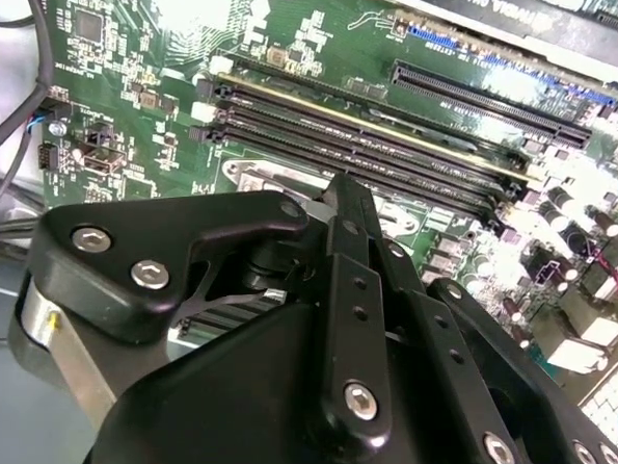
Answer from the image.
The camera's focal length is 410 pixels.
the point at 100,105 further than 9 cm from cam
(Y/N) Y.
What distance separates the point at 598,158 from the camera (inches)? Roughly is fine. 7 in.
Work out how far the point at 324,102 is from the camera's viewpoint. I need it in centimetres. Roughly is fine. 18 cm.
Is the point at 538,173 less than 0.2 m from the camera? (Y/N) Y.
